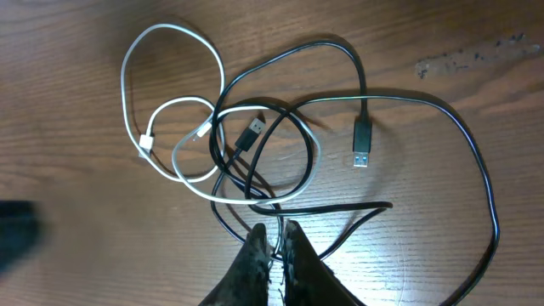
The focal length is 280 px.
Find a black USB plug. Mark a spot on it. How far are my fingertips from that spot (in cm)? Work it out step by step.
Where the fingertips would meet: pixel (268, 253), depth ≈ 9.5 cm
Black USB plug: pixel (248, 137), depth ≈ 27.0 cm
Ahead = object depth - fingertip depth = 27.0 - 9.5 = 17.5 cm
Right of the fingertips ≈ -2.0 cm
Down from the fingertips ≈ -4.9 cm
Straight-line distance = √(ahead² + right² + down²) = √(17.5² + (-2.0)² + (-4.9)²) = 18.3 cm
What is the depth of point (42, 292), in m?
0.403
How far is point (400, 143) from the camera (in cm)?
23.5
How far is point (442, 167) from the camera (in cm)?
22.7
